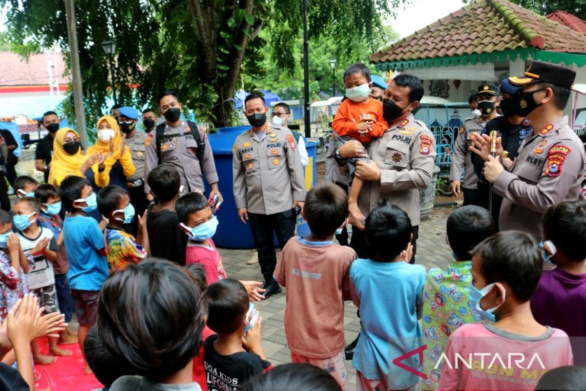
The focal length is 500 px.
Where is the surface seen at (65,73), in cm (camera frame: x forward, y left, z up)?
(959, 440, 235)

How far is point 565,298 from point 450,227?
564mm

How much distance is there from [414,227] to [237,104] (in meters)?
5.52

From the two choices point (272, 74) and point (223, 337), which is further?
point (272, 74)

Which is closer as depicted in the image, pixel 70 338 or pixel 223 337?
pixel 223 337

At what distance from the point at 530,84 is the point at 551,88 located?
0.11 m

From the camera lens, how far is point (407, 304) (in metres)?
2.37

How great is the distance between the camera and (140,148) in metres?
5.66

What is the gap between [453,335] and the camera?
169cm

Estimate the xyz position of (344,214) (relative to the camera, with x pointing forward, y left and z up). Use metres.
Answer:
(2.73, -0.28, -0.10)

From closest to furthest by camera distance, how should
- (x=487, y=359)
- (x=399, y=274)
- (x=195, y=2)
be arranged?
(x=487, y=359) < (x=399, y=274) < (x=195, y=2)

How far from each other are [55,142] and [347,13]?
20.9ft

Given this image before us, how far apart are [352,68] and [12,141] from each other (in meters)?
5.97

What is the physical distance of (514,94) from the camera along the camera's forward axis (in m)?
2.90

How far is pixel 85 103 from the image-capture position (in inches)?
362

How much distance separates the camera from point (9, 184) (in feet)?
29.9

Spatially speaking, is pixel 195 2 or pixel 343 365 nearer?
pixel 343 365

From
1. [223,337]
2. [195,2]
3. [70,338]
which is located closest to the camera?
[223,337]

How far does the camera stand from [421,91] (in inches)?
131

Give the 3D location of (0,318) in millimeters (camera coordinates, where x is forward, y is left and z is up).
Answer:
(2820, 1661, -697)

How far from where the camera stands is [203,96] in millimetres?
7383

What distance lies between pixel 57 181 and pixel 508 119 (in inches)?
166

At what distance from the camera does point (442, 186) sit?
9.85 meters
